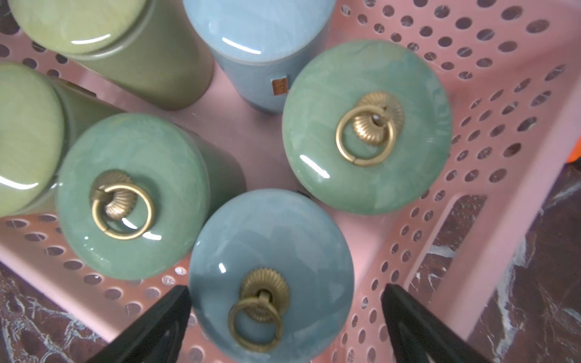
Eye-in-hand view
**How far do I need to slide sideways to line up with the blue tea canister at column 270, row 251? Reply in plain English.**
Maybe 0.3 inches left.

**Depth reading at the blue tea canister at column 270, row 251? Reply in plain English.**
Approximately 3.5 inches.

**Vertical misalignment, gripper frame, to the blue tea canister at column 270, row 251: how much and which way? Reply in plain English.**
Offset is 0.8 inches up.

